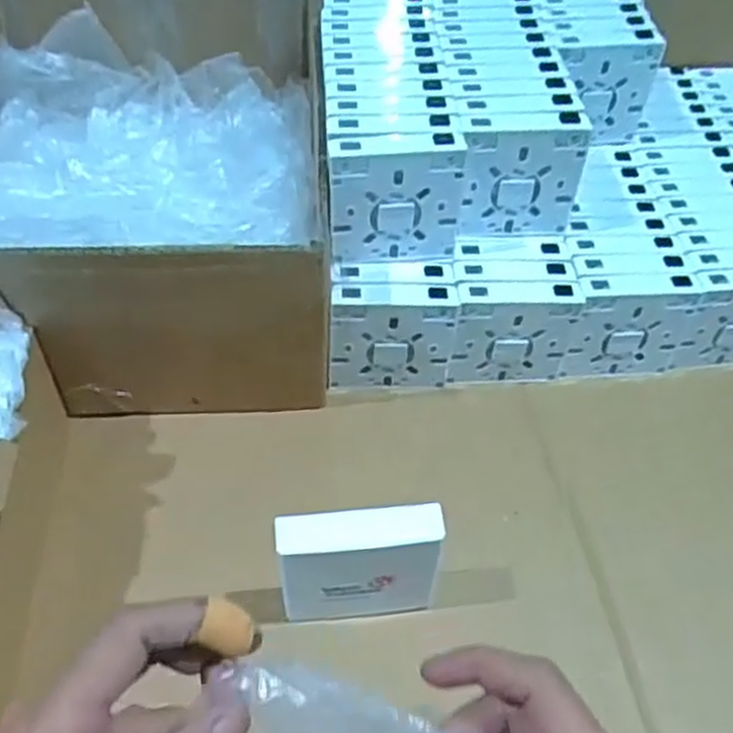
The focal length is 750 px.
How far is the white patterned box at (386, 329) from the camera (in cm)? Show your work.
Opposite edges: (330, 336), (455, 336)
Real size: about 8.9 cm
Apparent size = 455 - 330 = 125 px
Distance = focal length * real size / apparent size = 750 * 8.9 / 125 = 53.4 cm
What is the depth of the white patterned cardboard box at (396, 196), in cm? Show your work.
Opposite edges: (329, 196), (462, 196)
Real size: about 8.8 cm
Apparent size = 462 - 329 = 133 px
Distance = focal length * real size / apparent size = 750 * 8.8 / 133 = 49.6 cm
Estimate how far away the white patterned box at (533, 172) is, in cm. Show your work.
Opposite edges: (461, 131), (591, 131)
Real size: about 9.0 cm
Apparent size = 591 - 461 = 130 px
Distance = focal length * real size / apparent size = 750 * 9.0 / 130 = 51.9 cm
